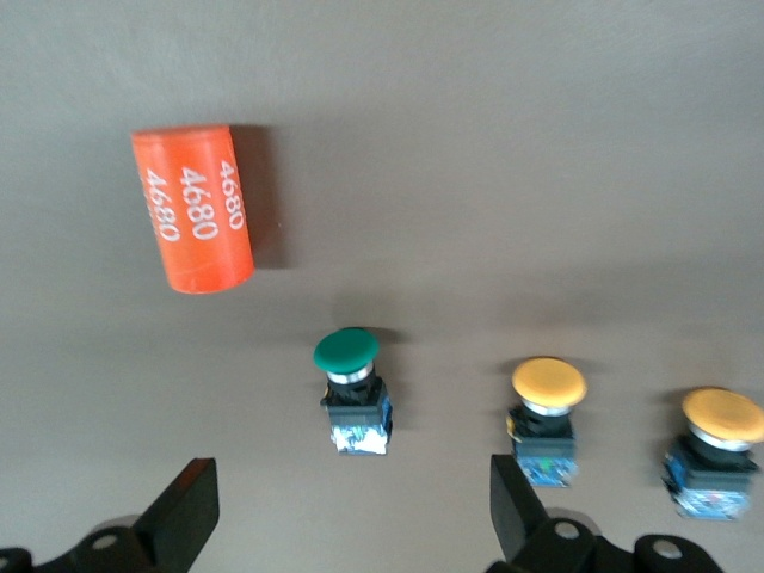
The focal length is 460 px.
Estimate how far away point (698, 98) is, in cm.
20.9
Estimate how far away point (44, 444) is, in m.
0.374
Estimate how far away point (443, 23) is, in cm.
21.0
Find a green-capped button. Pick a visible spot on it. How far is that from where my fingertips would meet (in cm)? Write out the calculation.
Where the fingertips would meet: at (356, 466), depth: about 16.4 cm
Green-capped button: at (346, 351), depth: about 27.0 cm
Ahead = object depth - fingertip depth = 27.0 - 16.4 = 10.6 cm
Right of the fingertips: about -1.2 cm
Down from the fingertips: about -2.7 cm
Distance = sqrt(ahead^2 + right^2 + down^2) = sqrt(10.6^2 + (-1.2)^2 + (-2.7)^2) = 11.0 cm
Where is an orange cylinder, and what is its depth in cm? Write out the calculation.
Location: (186, 164)
Opposite edges: (150, 216), (241, 198)
Span in the image = sqrt((241 - 150)^2 + (216 - 198)^2) = 93 px
Actual span: about 4.5 cm
Distance = focal length * actual span / span in the image = 460 * 4.5 / 93 = 22.3 cm
